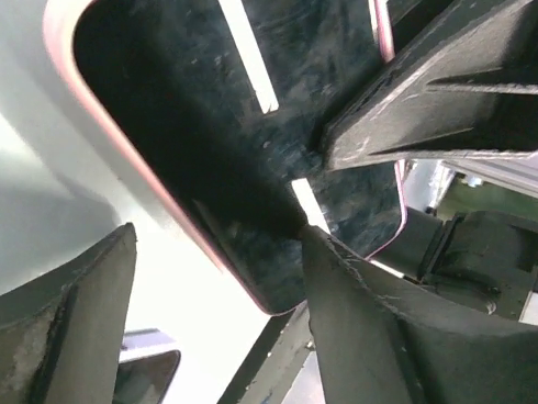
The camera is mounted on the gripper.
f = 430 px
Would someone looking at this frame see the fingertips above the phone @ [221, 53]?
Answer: no
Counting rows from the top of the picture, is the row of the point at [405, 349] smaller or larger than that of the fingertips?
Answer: larger
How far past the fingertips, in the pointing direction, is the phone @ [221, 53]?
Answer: 0.6 cm
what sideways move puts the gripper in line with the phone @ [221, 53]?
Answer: 0.2 cm to the right
